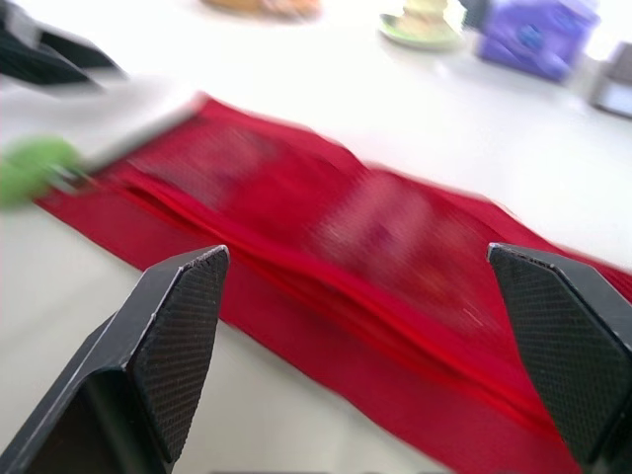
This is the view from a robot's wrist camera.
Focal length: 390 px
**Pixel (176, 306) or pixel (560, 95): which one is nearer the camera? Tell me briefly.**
Pixel (176, 306) sits closer.

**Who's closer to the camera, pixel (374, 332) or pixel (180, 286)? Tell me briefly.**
I'd say pixel (180, 286).

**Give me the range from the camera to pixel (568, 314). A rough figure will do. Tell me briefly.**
About 68 millimetres.

